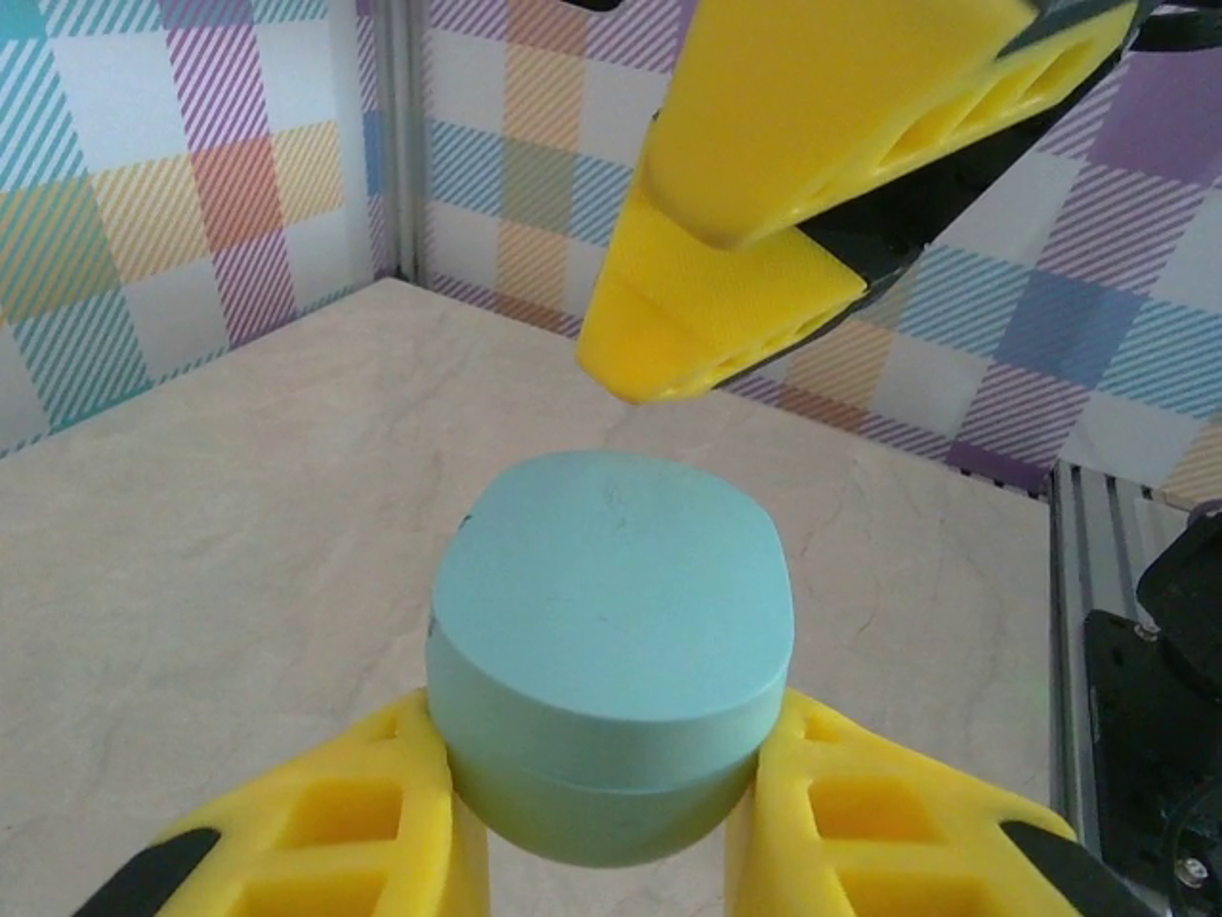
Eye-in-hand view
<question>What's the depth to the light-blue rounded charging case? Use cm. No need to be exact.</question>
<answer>7 cm</answer>
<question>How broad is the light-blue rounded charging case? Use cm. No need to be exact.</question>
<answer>3 cm</answer>
